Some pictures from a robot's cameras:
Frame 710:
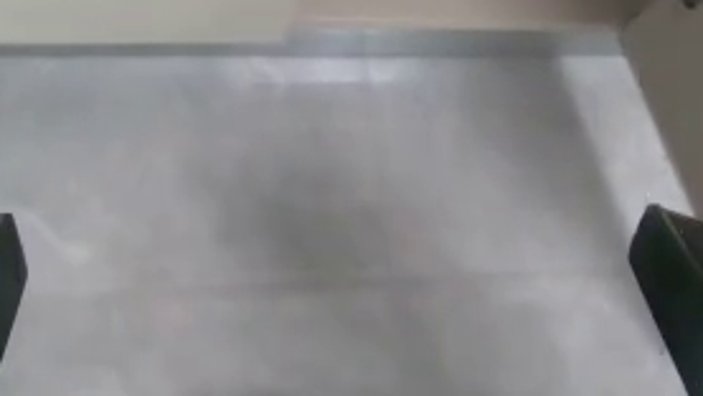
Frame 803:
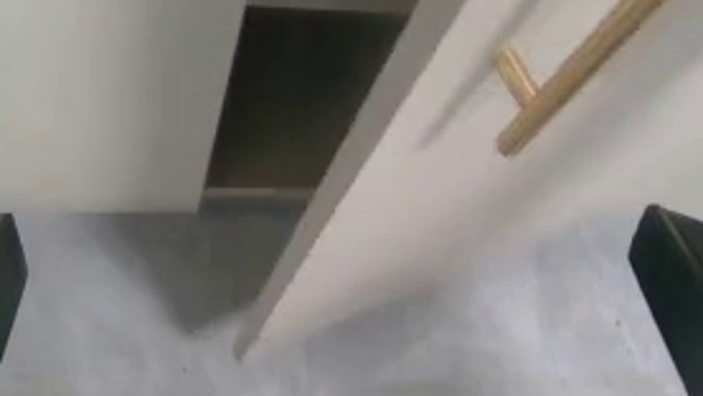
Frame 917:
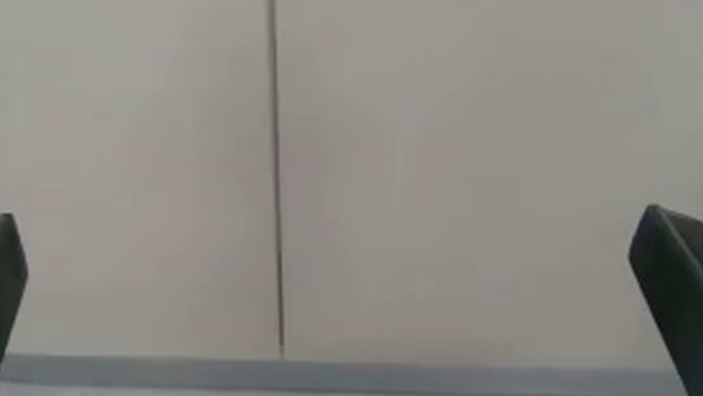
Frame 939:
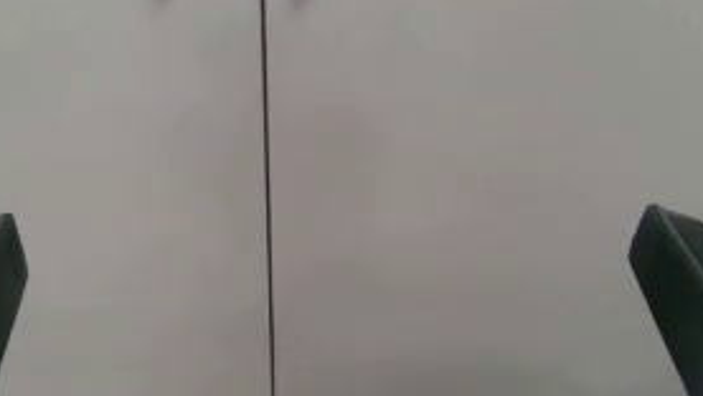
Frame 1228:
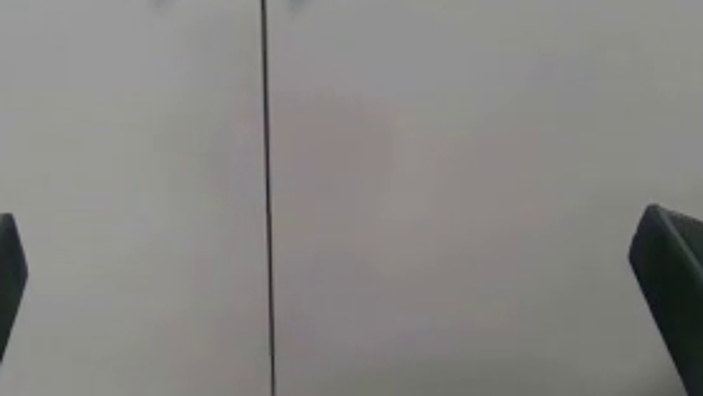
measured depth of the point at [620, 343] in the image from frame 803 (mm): 961
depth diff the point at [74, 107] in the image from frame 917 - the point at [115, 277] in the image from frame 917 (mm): -103
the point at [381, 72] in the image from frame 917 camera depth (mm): 602
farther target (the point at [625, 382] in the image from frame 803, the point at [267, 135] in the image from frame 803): point at [625, 382] in the image from frame 803
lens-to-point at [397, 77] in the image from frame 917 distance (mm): 606
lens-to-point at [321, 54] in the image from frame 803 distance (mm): 846
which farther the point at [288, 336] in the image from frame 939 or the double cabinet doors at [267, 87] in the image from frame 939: point at [288, 336] in the image from frame 939
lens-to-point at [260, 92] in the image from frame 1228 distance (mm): 522
